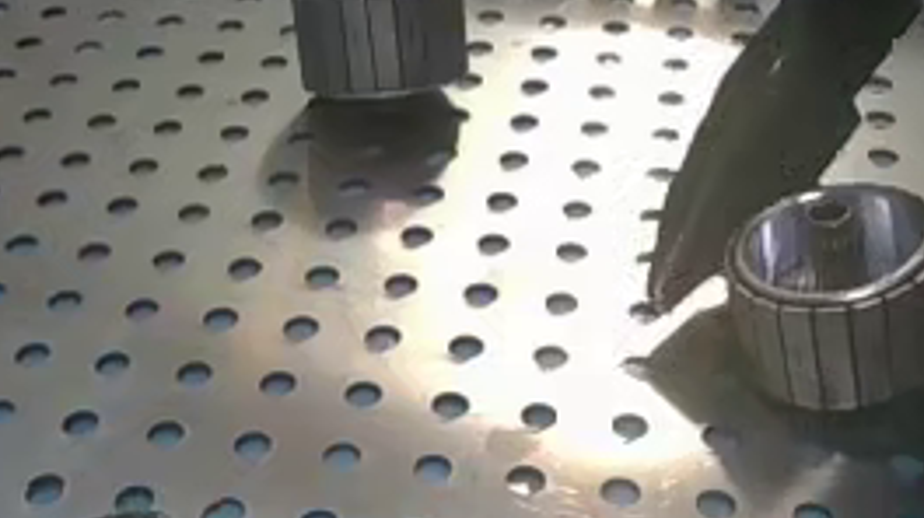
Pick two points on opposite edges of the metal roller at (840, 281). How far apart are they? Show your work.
True size ≈ 3.6 cm
Edge pixels: (840, 187), (840, 407)
Size in the image = 407 − 187 = 220 px
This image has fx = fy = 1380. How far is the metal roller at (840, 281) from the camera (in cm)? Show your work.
Distance = focal length × true size / size in the image = 1380 × 3.6 / 220 = 22.6 cm
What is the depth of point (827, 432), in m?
0.22
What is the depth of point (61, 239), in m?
0.26
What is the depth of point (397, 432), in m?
0.23
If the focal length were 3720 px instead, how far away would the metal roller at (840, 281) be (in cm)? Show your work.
Distance = focal length × true size / size in the image = 3720 × 3.6 / 220 = 60.9 cm
